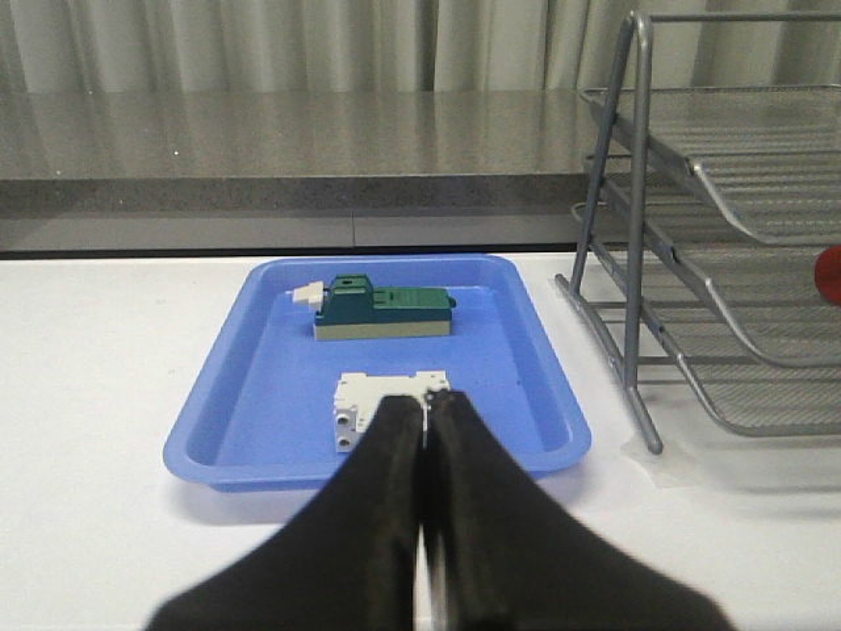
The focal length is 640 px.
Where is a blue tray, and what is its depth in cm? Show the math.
Pixel: (252, 430)
Opposite edges: (198, 379), (556, 358)
Span in the image = sqrt((556 - 198)**2 + (379 - 358)**2) = 359 px
Physical span ~ 26.2 cm
Distance from the camera = focal length * physical span / span in the image = 640 * 26.2 / 359 = 46.7 cm
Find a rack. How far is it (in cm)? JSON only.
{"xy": [723, 196], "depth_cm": 36.1}
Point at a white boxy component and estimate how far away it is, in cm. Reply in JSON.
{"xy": [360, 391], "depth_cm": 43.2}
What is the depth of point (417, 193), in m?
0.72
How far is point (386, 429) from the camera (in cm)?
10.4
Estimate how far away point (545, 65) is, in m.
1.28
